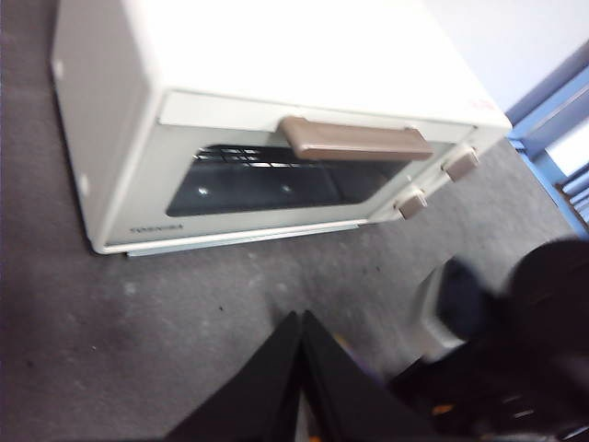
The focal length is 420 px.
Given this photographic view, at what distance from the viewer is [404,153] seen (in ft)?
1.003

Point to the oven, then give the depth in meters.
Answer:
[275, 55], 0.262 meters

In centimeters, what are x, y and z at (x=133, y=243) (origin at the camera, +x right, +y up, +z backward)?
(-13.5, -1.8, -33.6)

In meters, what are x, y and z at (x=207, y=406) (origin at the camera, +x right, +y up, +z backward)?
(-0.017, -0.034, -0.077)

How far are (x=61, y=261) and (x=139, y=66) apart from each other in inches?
7.65

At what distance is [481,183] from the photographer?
80.2cm

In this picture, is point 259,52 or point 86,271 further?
point 86,271

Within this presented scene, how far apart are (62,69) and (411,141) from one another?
0.983 feet

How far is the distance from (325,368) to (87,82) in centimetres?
29.1

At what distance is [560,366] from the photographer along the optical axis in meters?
0.228

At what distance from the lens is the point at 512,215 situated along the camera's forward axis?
31.23 inches

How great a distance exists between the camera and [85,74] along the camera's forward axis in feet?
0.980

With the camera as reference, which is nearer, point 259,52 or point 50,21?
point 259,52

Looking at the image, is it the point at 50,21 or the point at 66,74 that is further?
the point at 50,21

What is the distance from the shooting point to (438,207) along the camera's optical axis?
67.4 centimetres

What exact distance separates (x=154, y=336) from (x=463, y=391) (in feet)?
0.772

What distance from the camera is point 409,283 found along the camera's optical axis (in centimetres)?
53.5

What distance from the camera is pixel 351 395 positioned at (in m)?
0.076
